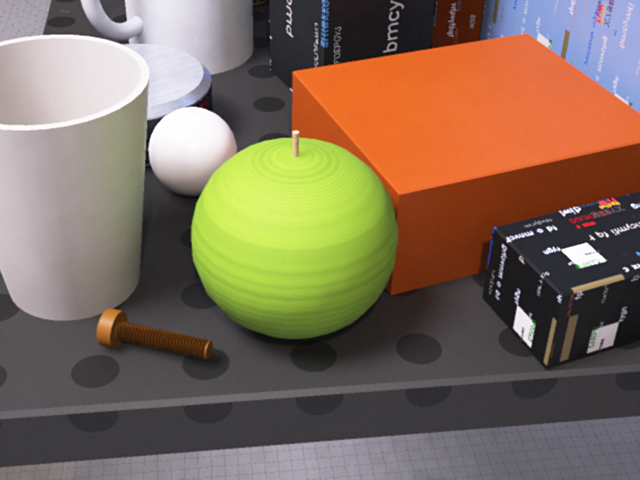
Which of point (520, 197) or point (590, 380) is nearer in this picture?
point (590, 380)

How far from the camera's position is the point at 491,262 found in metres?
0.404

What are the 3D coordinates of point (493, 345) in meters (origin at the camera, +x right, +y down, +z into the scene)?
(0.071, 0.043, 0.395)

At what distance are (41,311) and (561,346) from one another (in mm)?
211

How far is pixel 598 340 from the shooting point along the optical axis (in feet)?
1.268

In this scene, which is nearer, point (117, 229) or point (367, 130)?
point (117, 229)

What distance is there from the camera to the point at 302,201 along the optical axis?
351mm

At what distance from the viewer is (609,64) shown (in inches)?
18.73

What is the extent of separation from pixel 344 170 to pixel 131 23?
10.30 inches

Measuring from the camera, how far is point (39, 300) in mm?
395

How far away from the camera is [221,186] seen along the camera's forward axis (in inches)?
14.37

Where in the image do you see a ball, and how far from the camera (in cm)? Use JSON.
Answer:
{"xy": [190, 149], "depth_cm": 45.1}

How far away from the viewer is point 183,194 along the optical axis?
1.548 ft

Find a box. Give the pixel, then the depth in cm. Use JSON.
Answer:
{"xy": [471, 143], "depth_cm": 42.1}

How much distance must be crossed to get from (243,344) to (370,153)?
0.319 ft

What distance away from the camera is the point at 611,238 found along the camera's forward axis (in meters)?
0.391

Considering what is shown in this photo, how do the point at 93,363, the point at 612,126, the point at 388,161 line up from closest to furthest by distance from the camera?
the point at 93,363 < the point at 388,161 < the point at 612,126

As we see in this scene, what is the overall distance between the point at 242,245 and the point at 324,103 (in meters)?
0.121

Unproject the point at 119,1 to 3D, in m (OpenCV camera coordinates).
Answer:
(-0.141, -0.167, 0.679)
